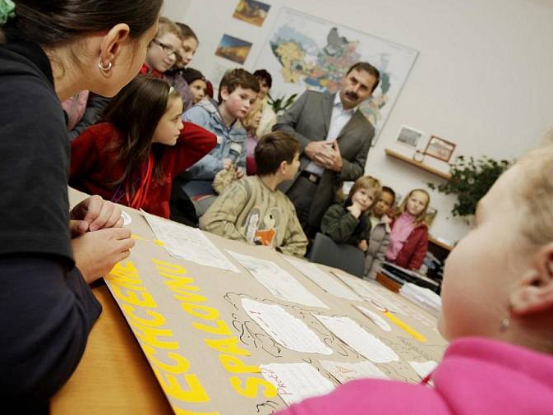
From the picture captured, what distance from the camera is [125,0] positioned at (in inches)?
29.8

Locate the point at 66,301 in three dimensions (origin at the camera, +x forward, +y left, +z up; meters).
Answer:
(0.51, 0.24, -0.11)

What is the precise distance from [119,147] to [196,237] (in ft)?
1.94

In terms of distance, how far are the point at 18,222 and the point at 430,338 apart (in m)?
1.26

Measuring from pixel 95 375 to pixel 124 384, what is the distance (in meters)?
0.04

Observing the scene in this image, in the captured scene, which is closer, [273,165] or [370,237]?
[273,165]

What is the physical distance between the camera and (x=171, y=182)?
2026mm

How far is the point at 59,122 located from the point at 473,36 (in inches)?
182

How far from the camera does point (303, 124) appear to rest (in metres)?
3.19

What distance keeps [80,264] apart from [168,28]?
2.11 metres

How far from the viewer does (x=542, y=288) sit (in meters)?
0.37

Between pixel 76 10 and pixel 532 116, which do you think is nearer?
pixel 76 10

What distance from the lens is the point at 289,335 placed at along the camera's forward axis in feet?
2.80

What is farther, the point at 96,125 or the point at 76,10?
the point at 96,125

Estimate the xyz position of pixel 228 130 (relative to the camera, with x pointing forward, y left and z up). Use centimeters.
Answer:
(274, 30, 48)

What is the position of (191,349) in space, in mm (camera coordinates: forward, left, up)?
(650, 126, -210)

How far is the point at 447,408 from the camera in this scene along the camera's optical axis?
1.10ft

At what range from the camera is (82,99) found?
1.98 meters

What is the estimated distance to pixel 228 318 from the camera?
814 mm

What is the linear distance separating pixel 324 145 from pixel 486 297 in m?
2.53

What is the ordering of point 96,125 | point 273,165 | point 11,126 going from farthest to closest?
1. point 273,165
2. point 96,125
3. point 11,126

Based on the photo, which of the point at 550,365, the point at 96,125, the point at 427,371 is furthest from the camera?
the point at 96,125

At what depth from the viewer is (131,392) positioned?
0.54 m
